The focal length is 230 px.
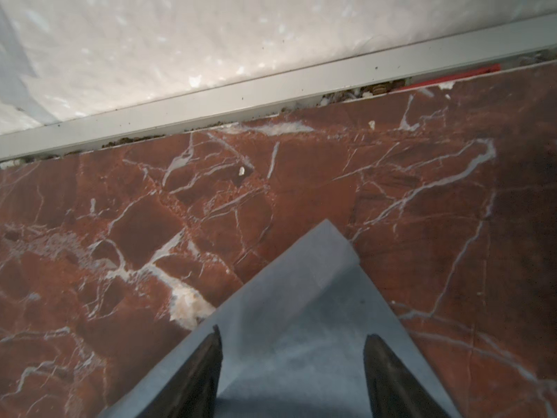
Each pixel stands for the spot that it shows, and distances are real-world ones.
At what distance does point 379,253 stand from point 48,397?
20.9 centimetres

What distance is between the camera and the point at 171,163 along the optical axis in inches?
6.10

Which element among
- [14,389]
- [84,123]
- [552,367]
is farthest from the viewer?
[84,123]

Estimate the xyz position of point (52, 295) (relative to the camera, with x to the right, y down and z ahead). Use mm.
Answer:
(-144, 52, 157)

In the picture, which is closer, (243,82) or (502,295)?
(502,295)

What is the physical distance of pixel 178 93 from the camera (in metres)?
0.19

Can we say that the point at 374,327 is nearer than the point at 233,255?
Yes

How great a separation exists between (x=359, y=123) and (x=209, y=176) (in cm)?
9.5

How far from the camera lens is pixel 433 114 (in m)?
0.13

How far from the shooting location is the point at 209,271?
0.455ft

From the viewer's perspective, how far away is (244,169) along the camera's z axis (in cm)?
14.4

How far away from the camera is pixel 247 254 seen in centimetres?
13.6

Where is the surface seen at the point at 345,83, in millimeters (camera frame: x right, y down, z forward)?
(46, -82, 161)

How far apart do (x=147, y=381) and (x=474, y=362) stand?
0.17 meters

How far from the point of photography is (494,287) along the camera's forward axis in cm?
10.9

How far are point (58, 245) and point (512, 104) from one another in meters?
0.28

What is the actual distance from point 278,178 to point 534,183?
0.434 feet

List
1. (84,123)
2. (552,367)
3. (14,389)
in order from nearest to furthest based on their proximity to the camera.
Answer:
(552,367) → (14,389) → (84,123)

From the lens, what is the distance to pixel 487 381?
0.10m

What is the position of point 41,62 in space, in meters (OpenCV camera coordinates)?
(-0.148, -0.086, 0.155)

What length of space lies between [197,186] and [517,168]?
0.579ft

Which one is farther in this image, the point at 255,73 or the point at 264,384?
the point at 255,73

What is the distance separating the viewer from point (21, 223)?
17.1cm
